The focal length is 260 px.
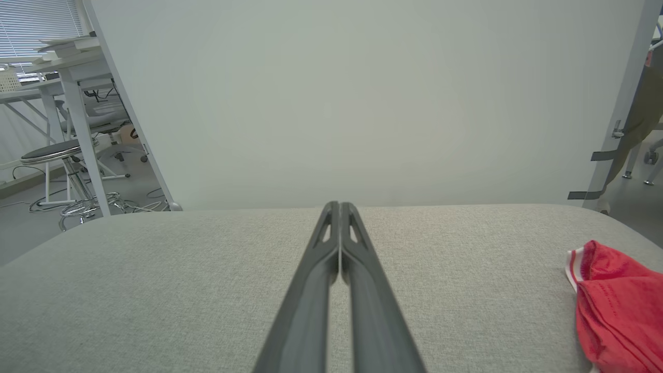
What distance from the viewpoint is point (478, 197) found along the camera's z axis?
2.017ft

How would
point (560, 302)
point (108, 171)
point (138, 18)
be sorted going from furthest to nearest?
point (108, 171) → point (138, 18) → point (560, 302)

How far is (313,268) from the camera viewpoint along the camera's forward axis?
0.241 ft

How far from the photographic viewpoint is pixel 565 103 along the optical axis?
0.486 meters

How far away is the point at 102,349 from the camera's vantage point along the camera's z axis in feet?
0.820

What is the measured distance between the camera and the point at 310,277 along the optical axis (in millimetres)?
71

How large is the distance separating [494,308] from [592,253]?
0.120 metres

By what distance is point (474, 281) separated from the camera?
0.908ft

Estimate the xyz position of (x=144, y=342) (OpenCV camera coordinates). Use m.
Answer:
(-0.191, 0.162, 0.252)

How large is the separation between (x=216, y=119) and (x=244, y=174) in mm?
173

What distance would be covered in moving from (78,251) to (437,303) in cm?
58.8

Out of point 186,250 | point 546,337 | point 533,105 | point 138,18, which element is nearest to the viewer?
point 546,337

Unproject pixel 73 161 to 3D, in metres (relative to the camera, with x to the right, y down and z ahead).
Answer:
(-1.431, -0.130, 1.356)

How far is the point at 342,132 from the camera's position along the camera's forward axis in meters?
0.624

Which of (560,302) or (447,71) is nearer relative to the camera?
(560,302)

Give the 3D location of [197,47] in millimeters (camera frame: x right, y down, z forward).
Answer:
(-327, -340, 613)

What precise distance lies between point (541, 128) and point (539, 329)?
0.463 m

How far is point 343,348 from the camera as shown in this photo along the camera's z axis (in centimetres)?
22.5

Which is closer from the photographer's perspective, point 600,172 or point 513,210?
point 513,210

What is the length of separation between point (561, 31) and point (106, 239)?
3.035 feet

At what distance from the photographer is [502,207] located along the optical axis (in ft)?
1.437

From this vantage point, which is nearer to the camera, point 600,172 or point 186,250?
point 186,250

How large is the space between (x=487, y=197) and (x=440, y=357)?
506 millimetres
